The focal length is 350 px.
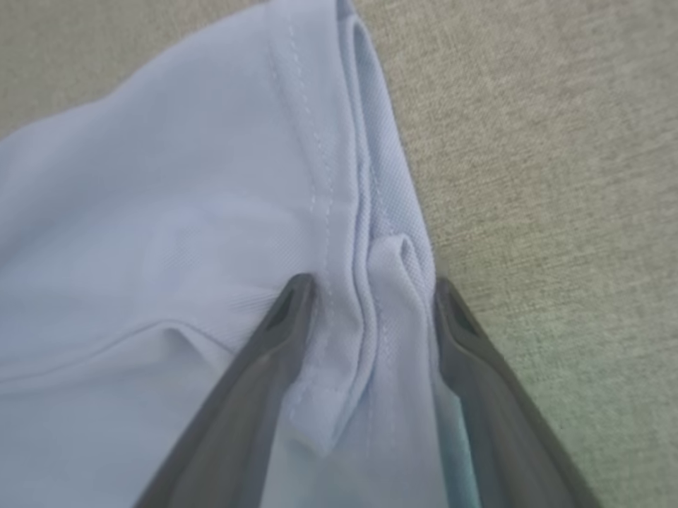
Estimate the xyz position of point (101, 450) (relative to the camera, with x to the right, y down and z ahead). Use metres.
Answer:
(-0.088, 0.073, 0.131)

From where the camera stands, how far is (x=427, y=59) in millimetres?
97

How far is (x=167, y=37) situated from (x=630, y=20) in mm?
145

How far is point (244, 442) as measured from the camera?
6.7 centimetres

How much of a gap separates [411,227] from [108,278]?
0.107 m

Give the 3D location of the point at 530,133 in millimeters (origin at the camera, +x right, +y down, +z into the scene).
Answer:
(50, -32, 88)

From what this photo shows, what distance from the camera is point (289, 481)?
0.107 metres

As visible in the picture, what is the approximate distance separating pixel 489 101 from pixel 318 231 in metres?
0.059

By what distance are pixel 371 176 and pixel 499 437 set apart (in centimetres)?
7.0

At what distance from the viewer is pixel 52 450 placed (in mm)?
139

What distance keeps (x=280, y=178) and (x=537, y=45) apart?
0.260 feet

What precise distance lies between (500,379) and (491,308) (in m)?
0.024

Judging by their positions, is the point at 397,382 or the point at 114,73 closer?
the point at 397,382

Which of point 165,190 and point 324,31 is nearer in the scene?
point 324,31

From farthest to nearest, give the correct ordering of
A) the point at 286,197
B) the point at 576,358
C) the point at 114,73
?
the point at 114,73, the point at 286,197, the point at 576,358

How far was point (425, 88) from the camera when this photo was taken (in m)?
0.097

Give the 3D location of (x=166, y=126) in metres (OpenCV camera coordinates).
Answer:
(-0.053, -0.039, 0.110)

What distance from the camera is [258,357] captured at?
0.080 metres

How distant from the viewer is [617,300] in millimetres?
83

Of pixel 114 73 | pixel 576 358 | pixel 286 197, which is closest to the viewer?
pixel 576 358

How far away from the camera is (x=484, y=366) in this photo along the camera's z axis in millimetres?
75

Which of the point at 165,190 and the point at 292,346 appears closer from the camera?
the point at 292,346

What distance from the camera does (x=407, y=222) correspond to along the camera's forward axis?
9.7 centimetres
